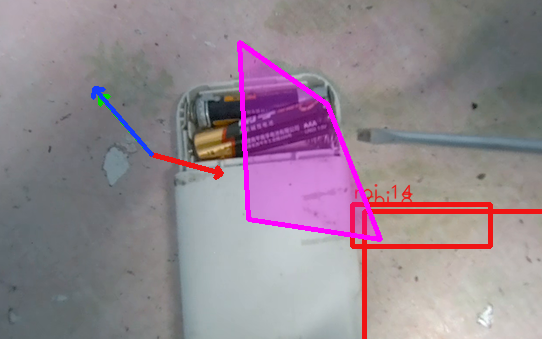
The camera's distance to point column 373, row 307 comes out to 9 cm.
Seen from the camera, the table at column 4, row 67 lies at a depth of 12 cm.
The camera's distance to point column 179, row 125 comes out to 10 cm.
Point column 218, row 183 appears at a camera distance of 9 cm.
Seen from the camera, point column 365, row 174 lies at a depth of 10 cm.
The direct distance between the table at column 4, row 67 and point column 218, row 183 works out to 10 cm.
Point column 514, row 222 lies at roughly 10 cm from the camera.
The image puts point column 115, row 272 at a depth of 10 cm.
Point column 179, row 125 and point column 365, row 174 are 7 cm apart.
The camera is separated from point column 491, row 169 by 10 cm.
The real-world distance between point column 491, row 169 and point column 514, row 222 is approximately 2 cm.
